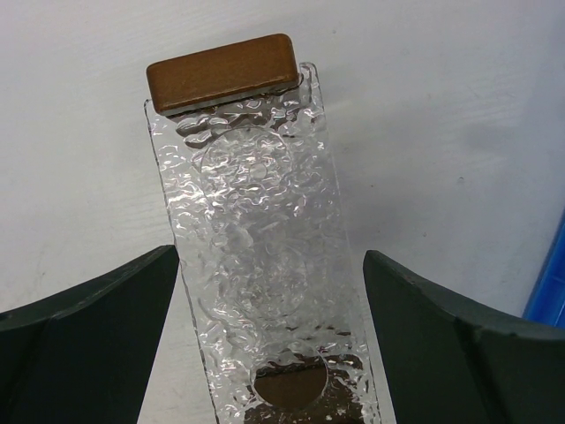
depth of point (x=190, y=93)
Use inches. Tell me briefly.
Its depth is about 5.4 in.

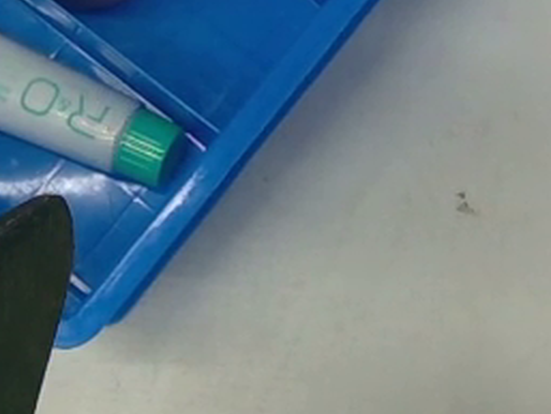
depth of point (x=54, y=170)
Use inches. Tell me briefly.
Its depth is about 14.4 in.

